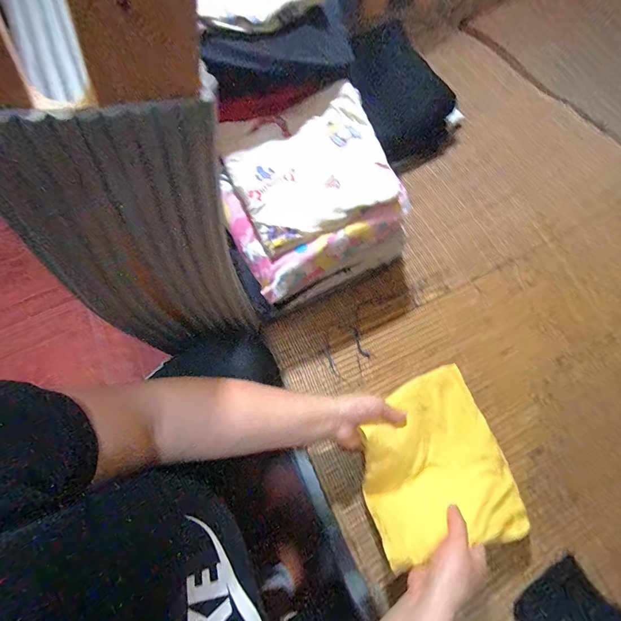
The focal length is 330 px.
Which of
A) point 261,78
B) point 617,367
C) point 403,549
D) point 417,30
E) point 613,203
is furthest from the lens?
point 417,30

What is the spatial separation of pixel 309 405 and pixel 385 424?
0.114 m

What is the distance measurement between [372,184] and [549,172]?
421mm

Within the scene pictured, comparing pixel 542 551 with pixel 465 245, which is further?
pixel 465 245

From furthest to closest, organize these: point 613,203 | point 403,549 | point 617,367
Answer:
point 613,203 → point 617,367 → point 403,549

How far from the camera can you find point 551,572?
0.437 meters

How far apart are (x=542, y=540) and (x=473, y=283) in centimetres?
38.7

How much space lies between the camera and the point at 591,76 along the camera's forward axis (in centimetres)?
86.1

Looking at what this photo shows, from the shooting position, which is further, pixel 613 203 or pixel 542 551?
pixel 613 203

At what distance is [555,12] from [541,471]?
3.488 feet

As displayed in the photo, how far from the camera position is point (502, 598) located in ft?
1.383

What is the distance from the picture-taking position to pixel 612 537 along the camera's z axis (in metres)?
0.450

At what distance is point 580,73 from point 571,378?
85.4 centimetres

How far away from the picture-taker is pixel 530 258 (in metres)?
0.590

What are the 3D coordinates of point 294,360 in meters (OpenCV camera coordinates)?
(-0.024, 0.077, 0.513)

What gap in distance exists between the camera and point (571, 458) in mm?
496

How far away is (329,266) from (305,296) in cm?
6.6

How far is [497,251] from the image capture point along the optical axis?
60.1cm

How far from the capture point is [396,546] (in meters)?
0.389

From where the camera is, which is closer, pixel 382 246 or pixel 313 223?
pixel 313 223

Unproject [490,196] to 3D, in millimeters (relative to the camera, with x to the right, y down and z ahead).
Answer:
(344, -218, 635)

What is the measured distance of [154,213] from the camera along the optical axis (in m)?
0.251

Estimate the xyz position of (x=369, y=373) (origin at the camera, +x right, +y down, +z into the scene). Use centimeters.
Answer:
(9.3, 10.0, 52.6)
